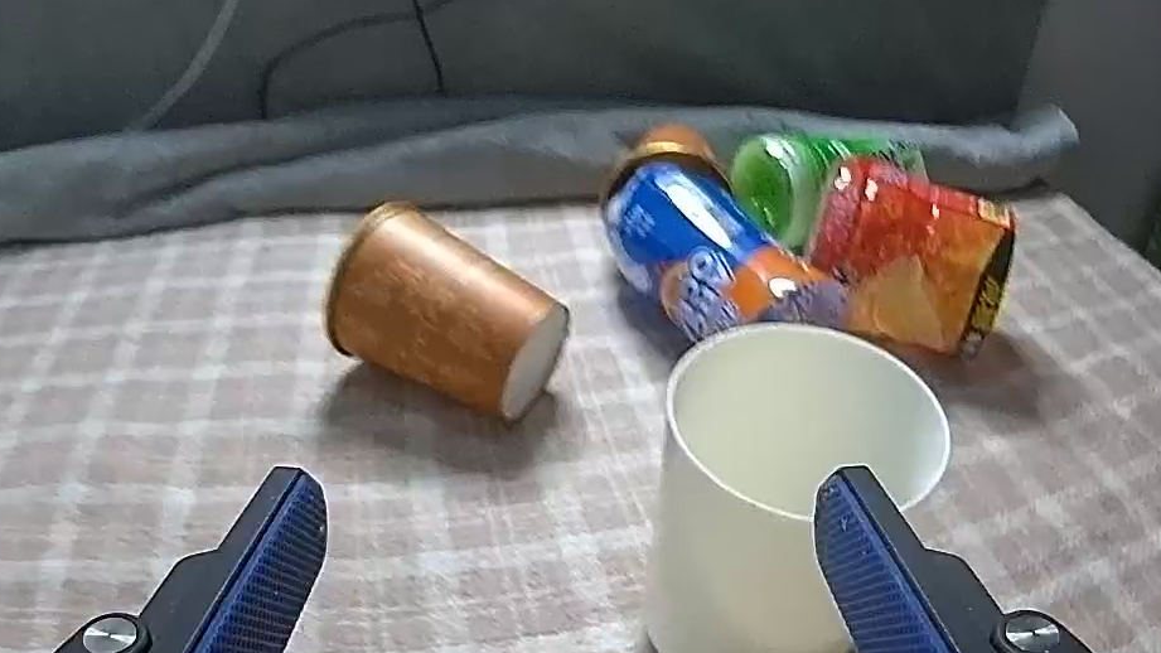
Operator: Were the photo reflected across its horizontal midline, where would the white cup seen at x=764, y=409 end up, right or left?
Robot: right
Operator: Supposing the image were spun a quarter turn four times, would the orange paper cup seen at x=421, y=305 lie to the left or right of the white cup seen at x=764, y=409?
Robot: left
